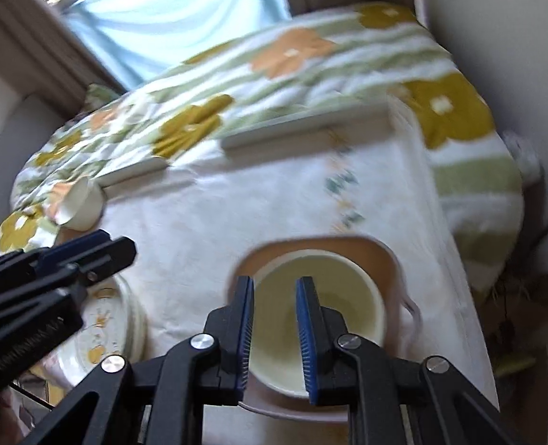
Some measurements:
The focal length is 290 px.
Estimate how far from the lens the surface at (366, 31) is. I need it in inches. Tell me briefly. Roughly 32.8 inches.
How big is the depth gap between the surface at (219, 183) and the surface at (369, 307) in inches? Tell me briefly. The surface at (219, 183) is farther by 8.8 inches.
depth from camera for the surface at (179, 295)
I need it in inches. Tell me briefly. The depth is 14.1 inches.
Looking at this photo, what's the depth of the surface at (416, 165) in inches? Tell me briefly. That's 11.4 inches.
Is the surface at (122, 36) less than 100 inches out from the lens? yes
